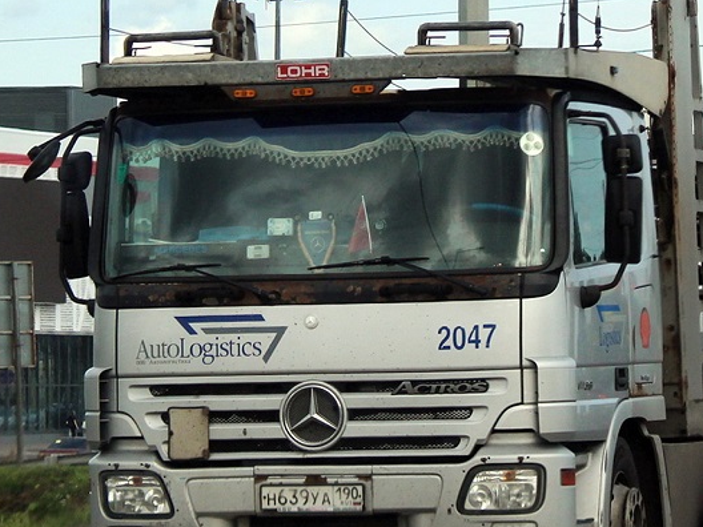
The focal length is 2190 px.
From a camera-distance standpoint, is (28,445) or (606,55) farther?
(28,445)

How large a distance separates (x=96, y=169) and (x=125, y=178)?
0.66 feet

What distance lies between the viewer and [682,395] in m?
12.7

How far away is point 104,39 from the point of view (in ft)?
39.6

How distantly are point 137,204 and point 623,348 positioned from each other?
2.72 metres

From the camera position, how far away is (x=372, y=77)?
37.1 feet

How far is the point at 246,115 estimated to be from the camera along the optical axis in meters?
11.5

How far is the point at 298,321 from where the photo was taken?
439 inches

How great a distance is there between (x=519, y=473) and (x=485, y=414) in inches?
13.4

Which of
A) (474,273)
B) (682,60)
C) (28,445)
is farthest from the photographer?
(28,445)

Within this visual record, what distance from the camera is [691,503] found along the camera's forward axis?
1271 cm

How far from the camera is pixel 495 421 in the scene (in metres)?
11.0

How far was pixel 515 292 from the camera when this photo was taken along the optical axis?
1092 centimetres

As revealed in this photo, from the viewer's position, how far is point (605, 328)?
11.5 meters

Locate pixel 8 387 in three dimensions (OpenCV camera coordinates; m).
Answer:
(-12.19, 4.43, 79.22)

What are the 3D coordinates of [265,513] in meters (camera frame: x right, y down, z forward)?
(-0.44, 1.27, 11.25)

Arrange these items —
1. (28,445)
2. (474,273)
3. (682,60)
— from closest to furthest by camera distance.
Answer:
(474,273)
(682,60)
(28,445)

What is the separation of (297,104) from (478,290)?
1.42 meters

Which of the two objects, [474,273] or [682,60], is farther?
[682,60]

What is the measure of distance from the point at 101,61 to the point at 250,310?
163 centimetres

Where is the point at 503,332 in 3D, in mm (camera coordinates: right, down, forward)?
(761, 343, 10937)

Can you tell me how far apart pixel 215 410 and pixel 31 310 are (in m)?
18.1

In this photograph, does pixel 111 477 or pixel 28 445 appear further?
pixel 28 445
